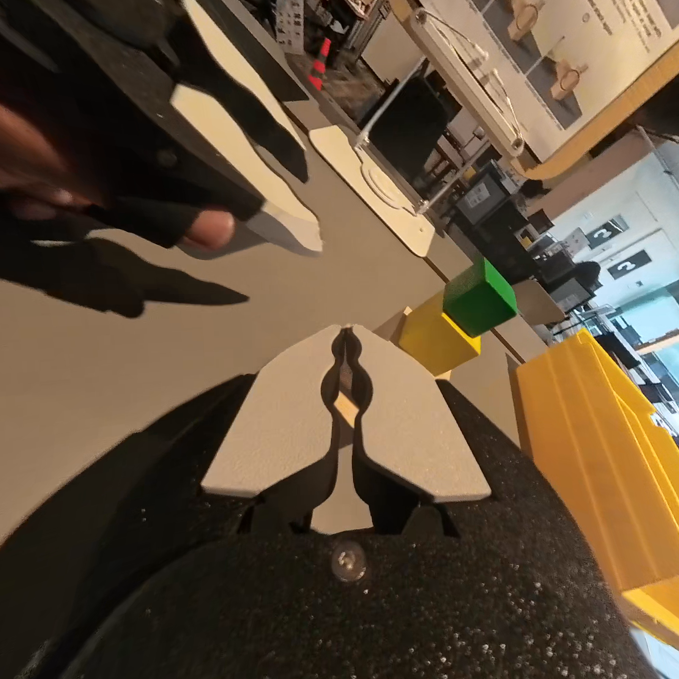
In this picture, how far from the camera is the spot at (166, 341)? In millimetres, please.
166mm

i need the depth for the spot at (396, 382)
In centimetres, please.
9.0cm

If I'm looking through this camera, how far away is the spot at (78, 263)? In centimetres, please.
15.9cm

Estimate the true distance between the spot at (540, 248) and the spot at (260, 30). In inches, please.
143.6in

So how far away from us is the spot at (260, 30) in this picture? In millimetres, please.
481mm

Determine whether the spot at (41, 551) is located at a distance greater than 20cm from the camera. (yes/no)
no

